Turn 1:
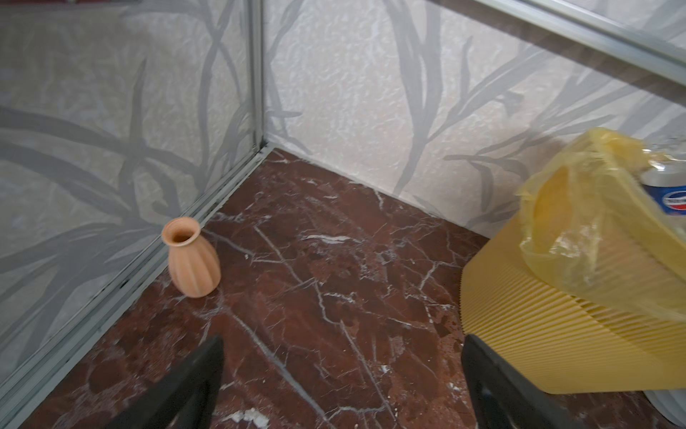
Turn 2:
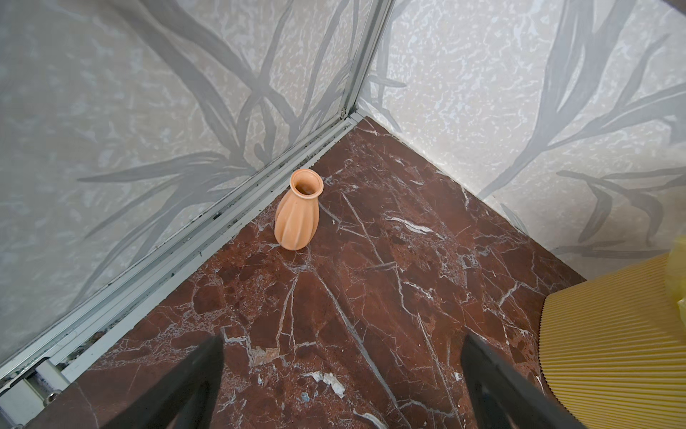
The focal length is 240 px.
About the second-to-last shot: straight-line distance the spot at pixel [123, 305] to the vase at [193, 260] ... 0.14 m
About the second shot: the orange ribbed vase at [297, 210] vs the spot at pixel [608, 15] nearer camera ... The orange ribbed vase at [297, 210]
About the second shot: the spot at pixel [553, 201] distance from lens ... 0.51 m
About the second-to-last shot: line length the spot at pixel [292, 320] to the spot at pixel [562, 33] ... 0.56 m
